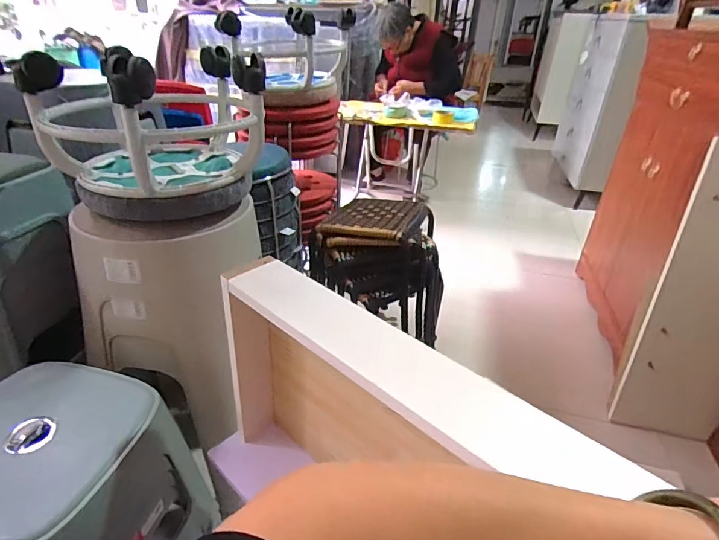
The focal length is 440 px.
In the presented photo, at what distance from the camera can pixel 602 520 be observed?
237 millimetres

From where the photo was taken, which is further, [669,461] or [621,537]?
[669,461]

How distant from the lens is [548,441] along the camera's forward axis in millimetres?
351

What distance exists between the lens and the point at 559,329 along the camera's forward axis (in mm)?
1635

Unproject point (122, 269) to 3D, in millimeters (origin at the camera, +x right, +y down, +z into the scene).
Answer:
(-370, -1, 658)

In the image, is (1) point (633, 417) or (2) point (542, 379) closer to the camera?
(1) point (633, 417)

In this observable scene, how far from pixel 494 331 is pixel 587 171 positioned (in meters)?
1.538

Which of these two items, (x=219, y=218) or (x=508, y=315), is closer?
(x=219, y=218)

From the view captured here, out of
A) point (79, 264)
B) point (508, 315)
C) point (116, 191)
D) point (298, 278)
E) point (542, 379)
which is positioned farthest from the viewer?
point (508, 315)

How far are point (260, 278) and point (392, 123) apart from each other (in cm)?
176.2

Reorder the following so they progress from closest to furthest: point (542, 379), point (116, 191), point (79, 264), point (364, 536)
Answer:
point (364, 536) < point (116, 191) < point (79, 264) < point (542, 379)

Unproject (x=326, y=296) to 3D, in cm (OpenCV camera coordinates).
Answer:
(-4.0, 3.1, 52.1)

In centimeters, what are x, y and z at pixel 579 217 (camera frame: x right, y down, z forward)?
(120.2, -29.3, 254.2)

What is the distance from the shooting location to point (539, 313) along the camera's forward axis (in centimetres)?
170.4

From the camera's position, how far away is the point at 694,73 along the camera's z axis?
1239 mm

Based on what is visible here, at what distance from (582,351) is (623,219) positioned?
1.514 feet

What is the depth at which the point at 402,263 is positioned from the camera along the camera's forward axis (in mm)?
1140

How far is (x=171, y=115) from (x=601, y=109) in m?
2.323

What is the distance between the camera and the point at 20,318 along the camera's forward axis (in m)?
0.800

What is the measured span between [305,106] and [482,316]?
3.123 feet

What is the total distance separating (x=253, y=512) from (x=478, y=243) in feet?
7.430

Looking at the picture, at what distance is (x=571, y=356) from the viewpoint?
151.3cm

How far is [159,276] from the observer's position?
0.689 metres
